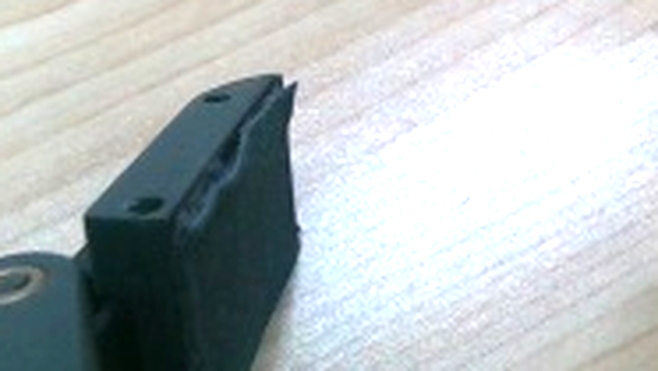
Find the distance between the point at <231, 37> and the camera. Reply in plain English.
The distance between the lens and the point at <231, 37> is 4.9 in.
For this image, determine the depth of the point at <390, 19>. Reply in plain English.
The scene depth at the point at <390, 19> is 5.0 in.
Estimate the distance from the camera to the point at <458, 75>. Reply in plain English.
The estimated depth of the point at <458, 75> from the camera is 4.8 in.
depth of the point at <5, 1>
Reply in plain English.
The picture puts the point at <5, 1> at a depth of 4.9 in.
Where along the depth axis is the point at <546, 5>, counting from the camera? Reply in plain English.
The distance between the lens and the point at <546, 5> is 5.0 in.
